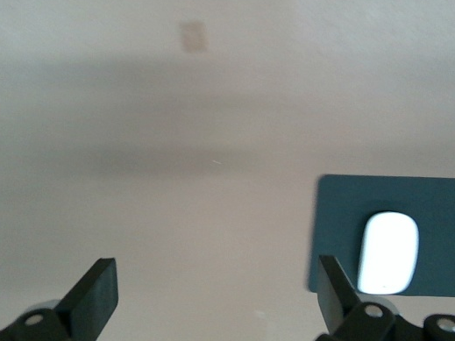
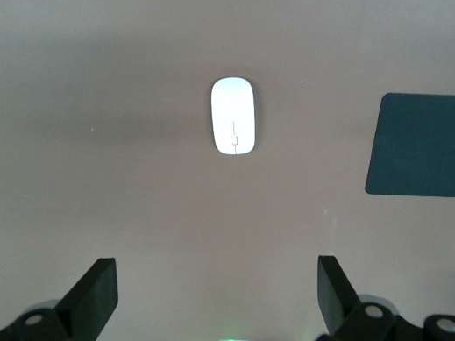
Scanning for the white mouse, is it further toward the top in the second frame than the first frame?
yes

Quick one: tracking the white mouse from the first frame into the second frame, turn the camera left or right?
left

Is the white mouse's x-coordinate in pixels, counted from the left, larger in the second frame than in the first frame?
no

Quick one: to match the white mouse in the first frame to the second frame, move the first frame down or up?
up

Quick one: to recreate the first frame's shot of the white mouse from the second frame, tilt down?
no

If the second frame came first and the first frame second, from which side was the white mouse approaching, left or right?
left

